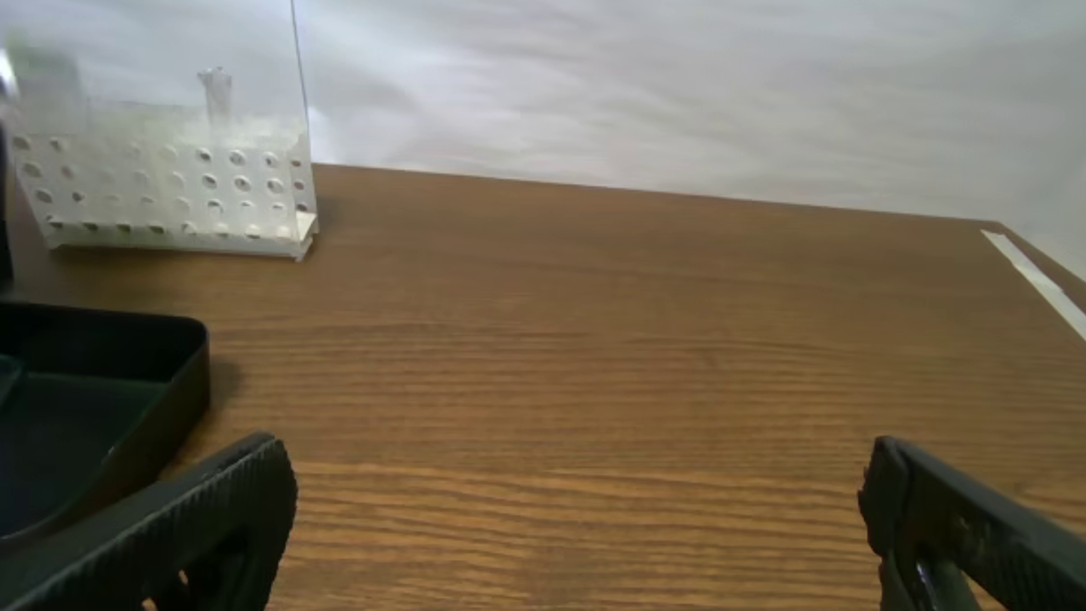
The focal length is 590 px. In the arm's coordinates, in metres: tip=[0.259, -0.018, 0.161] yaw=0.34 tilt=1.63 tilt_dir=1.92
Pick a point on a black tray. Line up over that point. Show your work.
Black tray: at (102, 369)
Going straight down, the gripper lands: below the picture
Gap right in the picture ~ -0.258 m
Gap up in the picture ~ 0.164 m
Picture right, in the arm's axes = (cos(yaw), sin(yaw)) = (cos(0.34), sin(0.34)) = (0.943, 0.333)
Picture up, in the arm's axes = (-sin(yaw), cos(yaw)) = (-0.333, 0.943)
Move = gap right * picture right + gap up * picture up = -0.258 * (0.943, 0.333) + 0.164 * (-0.333, 0.943) = (-0.298, 0.069) m
Target = tip + move = (0.259, -0.018) + (-0.298, 0.069) = (-0.039, 0.051) m
Length of the move = sqrt((-0.298)**2 + 0.069**2) = 0.306 m
Lined up before moving (within 0.02 m)? 0.306 >= 0.02, so no
